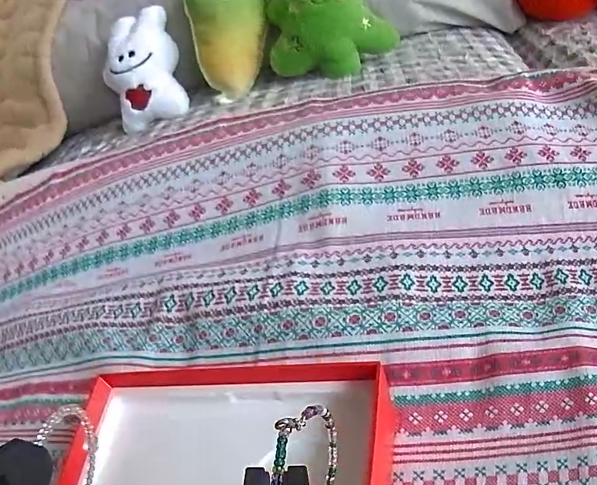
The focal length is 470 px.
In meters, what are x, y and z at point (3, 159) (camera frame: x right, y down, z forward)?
(-0.475, -0.165, 0.668)

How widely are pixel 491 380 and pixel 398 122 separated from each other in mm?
258

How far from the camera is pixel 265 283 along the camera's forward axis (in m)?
0.346

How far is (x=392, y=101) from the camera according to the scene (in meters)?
0.443

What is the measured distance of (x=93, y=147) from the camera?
715 millimetres

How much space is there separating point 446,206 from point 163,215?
271 millimetres

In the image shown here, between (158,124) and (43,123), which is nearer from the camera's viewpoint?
(158,124)

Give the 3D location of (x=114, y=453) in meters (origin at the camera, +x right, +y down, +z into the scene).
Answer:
(-0.114, 0.124, 0.252)

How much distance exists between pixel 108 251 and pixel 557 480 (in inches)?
17.56

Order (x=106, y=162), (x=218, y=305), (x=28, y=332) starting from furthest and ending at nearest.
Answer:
1. (x=106, y=162)
2. (x=28, y=332)
3. (x=218, y=305)

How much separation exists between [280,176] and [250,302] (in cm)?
14.2

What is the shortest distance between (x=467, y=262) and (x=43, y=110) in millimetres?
748

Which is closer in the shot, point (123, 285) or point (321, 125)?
point (123, 285)

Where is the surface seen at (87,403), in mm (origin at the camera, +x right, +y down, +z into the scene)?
(-133, 96, 263)

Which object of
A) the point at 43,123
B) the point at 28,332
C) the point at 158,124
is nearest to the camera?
the point at 28,332

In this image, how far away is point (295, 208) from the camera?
0.405m

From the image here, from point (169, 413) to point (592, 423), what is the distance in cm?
24.7

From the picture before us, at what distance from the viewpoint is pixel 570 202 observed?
0.328 meters

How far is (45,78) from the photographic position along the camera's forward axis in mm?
720

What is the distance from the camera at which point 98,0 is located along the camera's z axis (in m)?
0.707

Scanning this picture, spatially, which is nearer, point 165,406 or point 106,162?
point 165,406

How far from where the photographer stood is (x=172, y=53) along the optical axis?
2.153 feet

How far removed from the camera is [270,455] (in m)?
0.226
